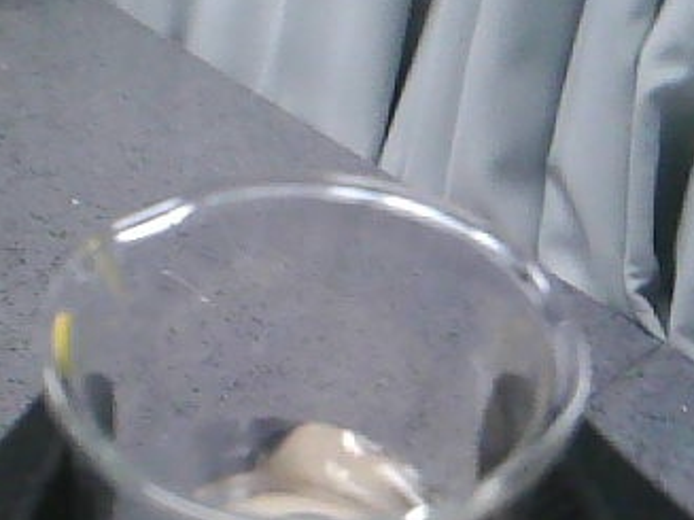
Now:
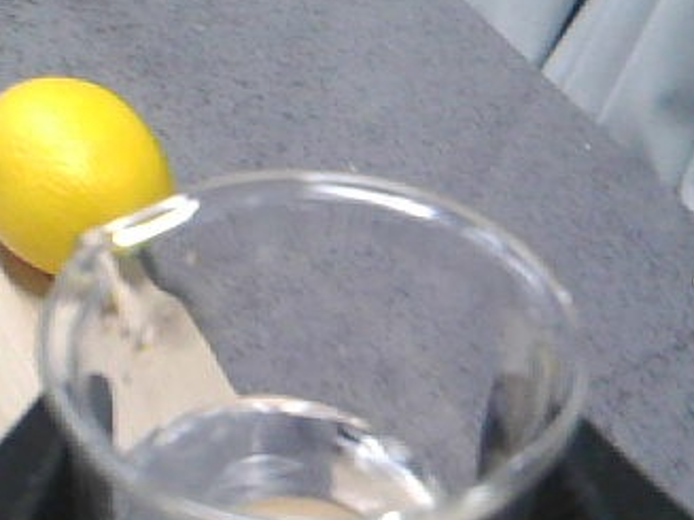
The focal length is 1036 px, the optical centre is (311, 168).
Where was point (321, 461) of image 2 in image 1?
moved
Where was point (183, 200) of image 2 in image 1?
moved
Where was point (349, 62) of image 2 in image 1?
[175, 191]
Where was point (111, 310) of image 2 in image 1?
moved
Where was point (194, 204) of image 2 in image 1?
moved
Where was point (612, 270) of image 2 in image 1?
hidden
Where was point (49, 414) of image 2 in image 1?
on the gripper
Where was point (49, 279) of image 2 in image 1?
out of view
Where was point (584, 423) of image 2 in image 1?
on the gripper
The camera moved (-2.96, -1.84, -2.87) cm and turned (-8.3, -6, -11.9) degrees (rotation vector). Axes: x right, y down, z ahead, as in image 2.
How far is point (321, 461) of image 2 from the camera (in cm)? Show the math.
Match in image 1: it moved, so can't triangulate
Depth by eye ≈ 12.7 cm
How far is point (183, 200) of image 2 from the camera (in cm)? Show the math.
Match in image 1: it moved, so can't triangulate
Depth by eye ≈ 11.1 cm
